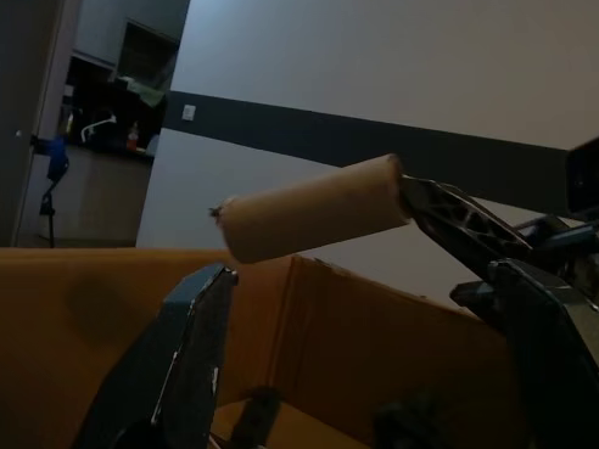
Question: Estimate the real-world distance between the surface at 320,240 and the surface at 135,361.
a) 5 centimeters b) 7 centimeters c) 21 centimeters d) 12 centimeters
Answer: c) 21 centimeters

Question: distance from camera to the surface at 320,240?
a) 28 centimeters b) 6 centimeters c) 3 centimeters d) 13 centimeters
Answer: a) 28 centimeters

Question: The surface at 424,215 and the surface at 228,296: which is further from the camera?
a) the surface at 228,296 b) the surface at 424,215
Answer: b) the surface at 424,215

Question: For the surface at 516,287 and the surface at 34,125, which is farther from the camera?
a) the surface at 516,287 b) the surface at 34,125
Answer: b) the surface at 34,125

Question: From where this photo was taken, how far away is the surface at 135,361?
a) 8 centimeters b) 29 centimeters c) 15 centimeters
Answer: a) 8 centimeters

